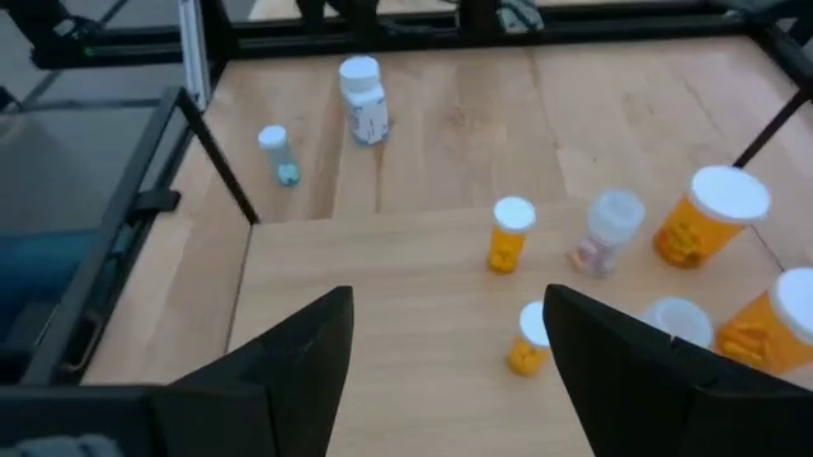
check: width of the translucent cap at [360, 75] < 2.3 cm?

nope

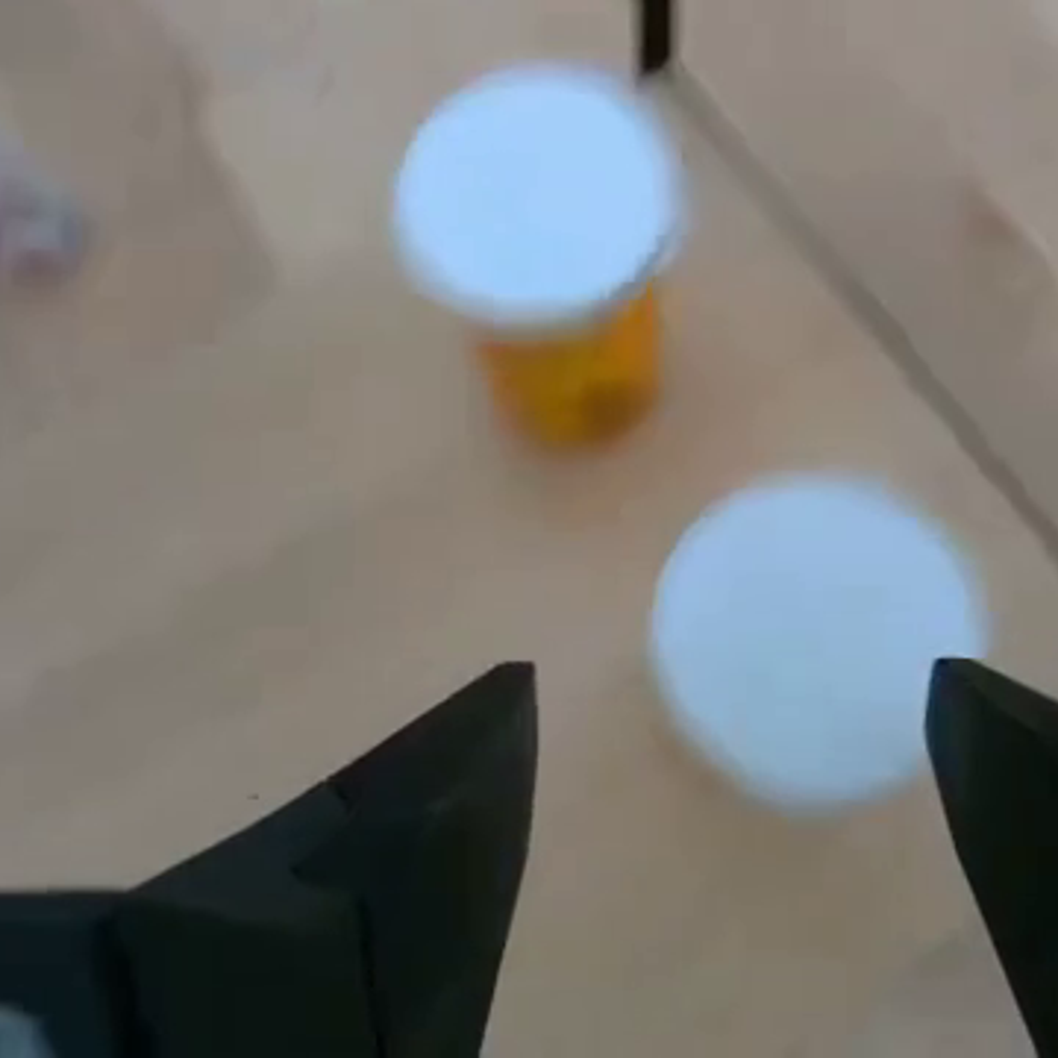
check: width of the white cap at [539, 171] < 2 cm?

nope

